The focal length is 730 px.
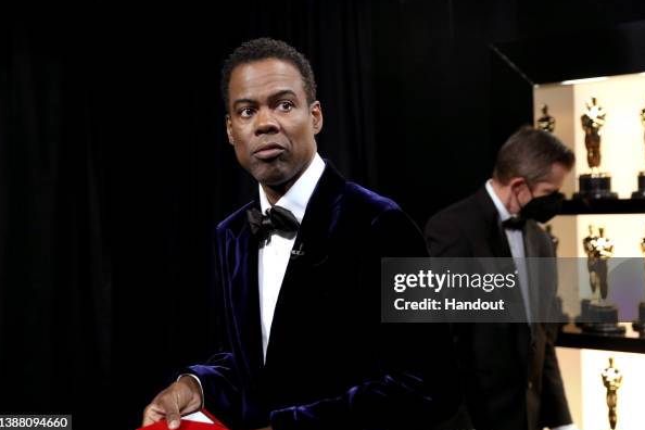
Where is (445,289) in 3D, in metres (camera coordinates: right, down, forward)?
(0.29, 0.18, 1.74)

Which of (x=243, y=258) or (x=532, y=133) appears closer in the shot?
(x=243, y=258)

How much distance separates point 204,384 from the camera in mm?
1364

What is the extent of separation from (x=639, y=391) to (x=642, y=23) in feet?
4.60

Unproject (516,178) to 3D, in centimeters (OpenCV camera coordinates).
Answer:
(72, -14, 271)

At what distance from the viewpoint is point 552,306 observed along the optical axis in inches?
111

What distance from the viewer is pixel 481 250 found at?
252 centimetres

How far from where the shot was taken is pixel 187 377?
137cm

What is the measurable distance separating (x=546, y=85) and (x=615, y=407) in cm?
130

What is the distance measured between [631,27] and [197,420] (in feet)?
7.40

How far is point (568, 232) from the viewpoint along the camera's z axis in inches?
116

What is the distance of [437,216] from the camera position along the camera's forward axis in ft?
8.56

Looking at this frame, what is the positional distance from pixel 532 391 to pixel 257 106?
1836 mm

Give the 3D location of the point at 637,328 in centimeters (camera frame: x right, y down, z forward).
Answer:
(116, 42, 267)

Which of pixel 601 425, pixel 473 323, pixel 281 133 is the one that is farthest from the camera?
pixel 601 425

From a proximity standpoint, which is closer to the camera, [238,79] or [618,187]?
[238,79]

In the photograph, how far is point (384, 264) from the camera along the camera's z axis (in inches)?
48.3

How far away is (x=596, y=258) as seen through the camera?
270 centimetres

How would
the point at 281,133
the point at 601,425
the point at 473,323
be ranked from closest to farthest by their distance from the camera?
the point at 281,133, the point at 473,323, the point at 601,425

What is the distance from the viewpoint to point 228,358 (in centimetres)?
144

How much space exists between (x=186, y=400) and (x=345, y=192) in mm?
473

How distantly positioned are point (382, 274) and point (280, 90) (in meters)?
0.36
